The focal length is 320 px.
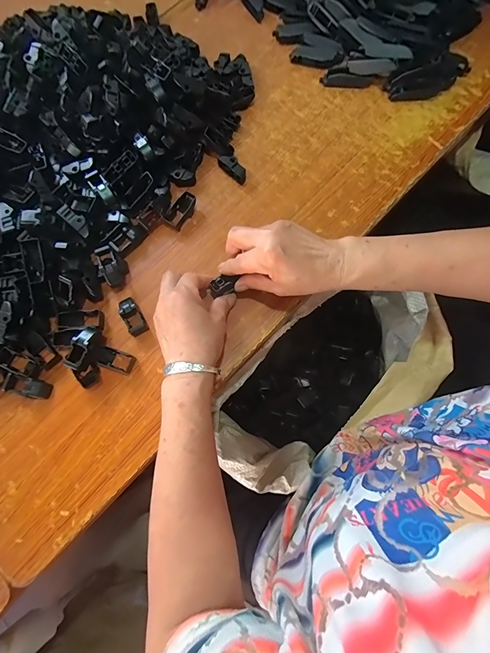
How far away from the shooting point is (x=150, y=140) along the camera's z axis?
42.5cm

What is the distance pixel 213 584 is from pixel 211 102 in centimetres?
56.0

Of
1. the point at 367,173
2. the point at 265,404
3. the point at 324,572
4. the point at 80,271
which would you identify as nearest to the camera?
the point at 324,572

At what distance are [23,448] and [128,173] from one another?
358 millimetres

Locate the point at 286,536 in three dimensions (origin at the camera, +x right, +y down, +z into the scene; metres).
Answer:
(0.051, 0.261, 0.403)

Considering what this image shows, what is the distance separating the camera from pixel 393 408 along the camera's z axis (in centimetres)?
40.0

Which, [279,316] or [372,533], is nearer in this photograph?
[372,533]

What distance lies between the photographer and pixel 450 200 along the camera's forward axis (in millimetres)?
645

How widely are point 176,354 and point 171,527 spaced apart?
0.152 metres

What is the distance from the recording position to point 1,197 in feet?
1.375

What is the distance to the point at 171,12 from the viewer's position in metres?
0.536

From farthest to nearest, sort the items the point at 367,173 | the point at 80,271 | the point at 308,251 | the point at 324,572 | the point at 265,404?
the point at 265,404
the point at 367,173
the point at 80,271
the point at 308,251
the point at 324,572

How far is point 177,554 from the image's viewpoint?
10.40 inches

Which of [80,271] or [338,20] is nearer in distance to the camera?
[80,271]

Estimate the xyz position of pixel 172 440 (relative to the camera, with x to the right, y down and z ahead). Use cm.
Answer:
(-6.9, 10.8, 30.8)

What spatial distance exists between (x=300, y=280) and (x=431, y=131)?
13.24 inches

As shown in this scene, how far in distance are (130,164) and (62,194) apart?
108 mm

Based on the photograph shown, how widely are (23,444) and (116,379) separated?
0.412ft

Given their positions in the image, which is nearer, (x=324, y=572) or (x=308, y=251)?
(x=324, y=572)

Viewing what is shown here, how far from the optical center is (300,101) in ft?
1.603

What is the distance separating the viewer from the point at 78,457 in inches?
14.65

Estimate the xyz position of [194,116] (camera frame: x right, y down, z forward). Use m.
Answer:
(-0.069, -0.289, 0.448)

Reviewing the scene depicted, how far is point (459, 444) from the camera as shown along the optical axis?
242mm
